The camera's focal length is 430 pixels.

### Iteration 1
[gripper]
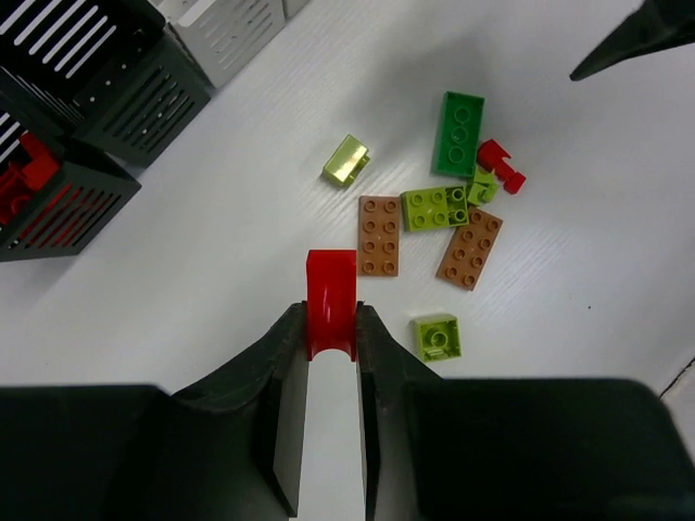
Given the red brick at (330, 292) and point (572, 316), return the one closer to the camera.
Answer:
the red brick at (330, 292)
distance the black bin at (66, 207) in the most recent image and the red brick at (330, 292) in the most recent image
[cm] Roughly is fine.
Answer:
21 cm

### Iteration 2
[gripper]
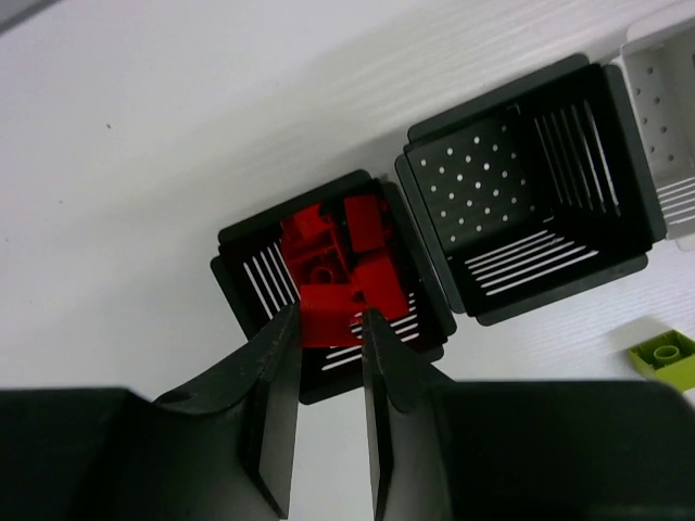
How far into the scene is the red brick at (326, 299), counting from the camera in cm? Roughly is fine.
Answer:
15 cm
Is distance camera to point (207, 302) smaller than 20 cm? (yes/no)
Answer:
no
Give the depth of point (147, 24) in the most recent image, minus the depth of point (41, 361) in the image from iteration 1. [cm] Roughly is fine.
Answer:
-6 cm
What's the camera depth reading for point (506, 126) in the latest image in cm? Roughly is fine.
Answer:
25 cm
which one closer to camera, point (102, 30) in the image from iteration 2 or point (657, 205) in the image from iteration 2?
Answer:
point (657, 205) in the image from iteration 2
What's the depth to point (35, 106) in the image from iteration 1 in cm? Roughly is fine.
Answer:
22 cm
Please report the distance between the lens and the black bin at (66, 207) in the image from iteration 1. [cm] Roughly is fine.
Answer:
25 cm
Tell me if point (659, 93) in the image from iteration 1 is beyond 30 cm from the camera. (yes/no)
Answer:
yes
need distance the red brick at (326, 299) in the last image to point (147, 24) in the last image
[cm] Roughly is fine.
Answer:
23 cm
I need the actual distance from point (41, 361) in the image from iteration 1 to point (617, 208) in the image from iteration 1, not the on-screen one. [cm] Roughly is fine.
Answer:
49 cm
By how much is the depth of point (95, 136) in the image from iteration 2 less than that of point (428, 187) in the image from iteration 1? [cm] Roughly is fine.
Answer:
6 cm
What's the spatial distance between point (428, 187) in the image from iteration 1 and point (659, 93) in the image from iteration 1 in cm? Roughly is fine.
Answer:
22 cm
